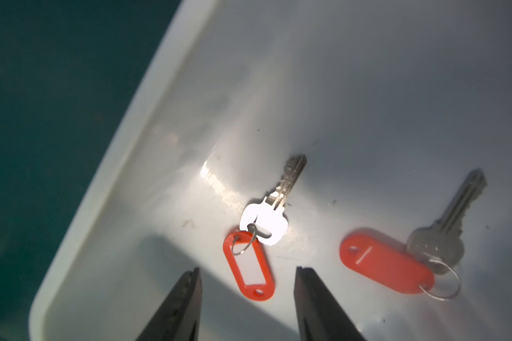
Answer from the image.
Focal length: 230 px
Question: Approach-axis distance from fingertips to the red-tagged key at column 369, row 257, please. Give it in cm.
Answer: It's 2.7 cm.

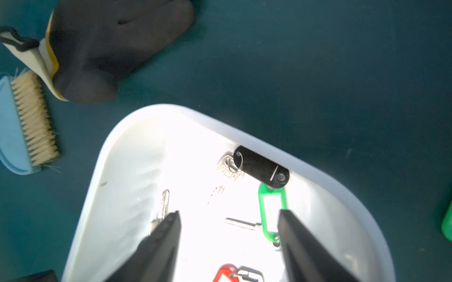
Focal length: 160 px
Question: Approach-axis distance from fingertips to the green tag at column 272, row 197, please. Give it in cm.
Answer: It's 3.6 cm.

